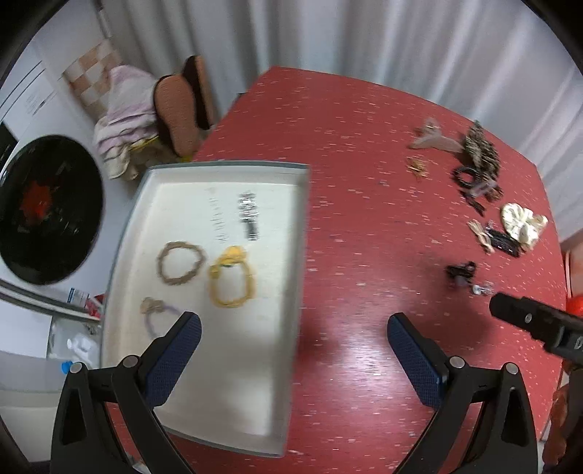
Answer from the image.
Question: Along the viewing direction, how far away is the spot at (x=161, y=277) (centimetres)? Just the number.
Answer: 21.9

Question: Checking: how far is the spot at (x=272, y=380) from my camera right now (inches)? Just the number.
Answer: 7.4

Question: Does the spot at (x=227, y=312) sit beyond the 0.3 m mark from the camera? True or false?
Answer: False.

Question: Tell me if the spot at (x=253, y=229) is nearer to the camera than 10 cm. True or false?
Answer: False.

